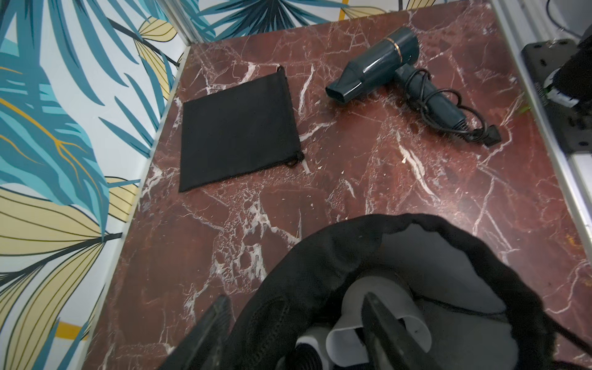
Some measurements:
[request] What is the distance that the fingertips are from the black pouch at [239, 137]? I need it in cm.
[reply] approximately 37 centimeters
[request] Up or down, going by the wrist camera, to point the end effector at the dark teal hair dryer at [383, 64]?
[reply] up
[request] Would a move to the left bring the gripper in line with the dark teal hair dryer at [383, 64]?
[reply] no
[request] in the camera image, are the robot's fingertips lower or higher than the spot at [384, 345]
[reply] higher
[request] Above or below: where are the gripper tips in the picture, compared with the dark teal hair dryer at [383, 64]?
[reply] below
